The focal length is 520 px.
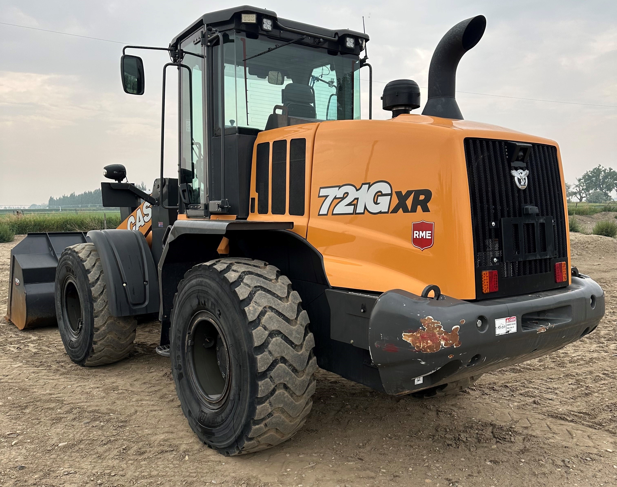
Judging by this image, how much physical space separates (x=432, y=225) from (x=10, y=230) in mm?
23216

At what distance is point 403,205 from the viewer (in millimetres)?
3119

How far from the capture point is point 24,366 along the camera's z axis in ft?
17.9

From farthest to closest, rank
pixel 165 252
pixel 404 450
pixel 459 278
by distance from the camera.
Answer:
1. pixel 165 252
2. pixel 404 450
3. pixel 459 278

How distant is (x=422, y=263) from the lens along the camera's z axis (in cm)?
305

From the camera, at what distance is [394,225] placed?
3.15 m

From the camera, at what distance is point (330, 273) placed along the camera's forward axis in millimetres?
3381

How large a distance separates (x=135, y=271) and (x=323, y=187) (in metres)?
2.44

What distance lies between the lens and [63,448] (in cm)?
360

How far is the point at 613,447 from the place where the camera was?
12.0ft

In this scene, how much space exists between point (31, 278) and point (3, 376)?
6.41 feet

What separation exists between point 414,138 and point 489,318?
1.13 metres

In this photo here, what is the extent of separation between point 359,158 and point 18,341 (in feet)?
17.3

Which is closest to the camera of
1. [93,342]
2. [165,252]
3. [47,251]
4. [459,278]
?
[459,278]

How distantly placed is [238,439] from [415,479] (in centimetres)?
112

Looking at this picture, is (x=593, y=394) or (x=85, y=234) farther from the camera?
(x=85, y=234)

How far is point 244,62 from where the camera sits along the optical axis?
4098 mm

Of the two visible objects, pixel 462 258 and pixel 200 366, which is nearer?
pixel 462 258

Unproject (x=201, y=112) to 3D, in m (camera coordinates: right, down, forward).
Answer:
(-0.91, -1.11, 4.43)

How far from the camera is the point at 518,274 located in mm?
3258

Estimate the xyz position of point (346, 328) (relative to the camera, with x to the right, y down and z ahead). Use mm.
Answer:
(235, 522, 3230)

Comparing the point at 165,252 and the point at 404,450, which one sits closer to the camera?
the point at 404,450

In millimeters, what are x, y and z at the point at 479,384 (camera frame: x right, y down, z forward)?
(1624, 1337, 4984)
